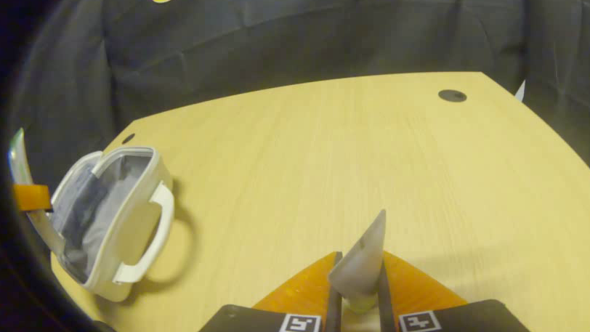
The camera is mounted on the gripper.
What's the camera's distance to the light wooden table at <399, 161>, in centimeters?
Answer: roughly 27.4 centimeters
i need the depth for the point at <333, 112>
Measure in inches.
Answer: roughly 16.0 inches
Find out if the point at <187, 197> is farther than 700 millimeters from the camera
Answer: no
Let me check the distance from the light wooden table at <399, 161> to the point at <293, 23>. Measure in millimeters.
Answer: roughly 587 millimeters
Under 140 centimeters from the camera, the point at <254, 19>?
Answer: yes
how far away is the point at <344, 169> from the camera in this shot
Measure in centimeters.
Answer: roughly 29.0 centimeters
